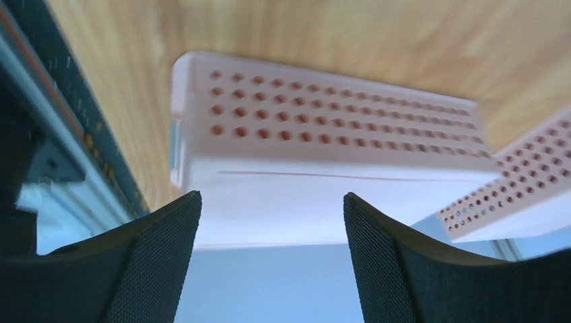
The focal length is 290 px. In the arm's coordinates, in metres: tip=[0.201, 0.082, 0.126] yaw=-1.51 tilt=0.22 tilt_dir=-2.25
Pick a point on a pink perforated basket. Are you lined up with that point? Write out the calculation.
Pink perforated basket: at (516, 208)
Spot straight below the gripper: (248, 54)
Offset right in the image: about 0.323 m
Offset up in the image: about -0.221 m
Image right, in the arm's axes = (cos(yaw), sin(yaw)) = (cos(-1.51), sin(-1.51)) = (0.061, -0.998)
Image up, in the arm's axes = (-sin(yaw), cos(yaw)) = (0.998, 0.061)
Move = offset right * image right + offset up * image up = 0.323 * (0.061, -0.998) + (-0.221) * (0.998, 0.061) = (-0.201, -0.336) m
Goal = tip + move = (0.201, 0.082) + (-0.201, -0.336) = (0.000, -0.254) m
Length of the move = sqrt((-0.201)^2 + (-0.336)^2) = 0.392 m
Lined up (within 0.02 m)? 0.392 >= 0.02, so no
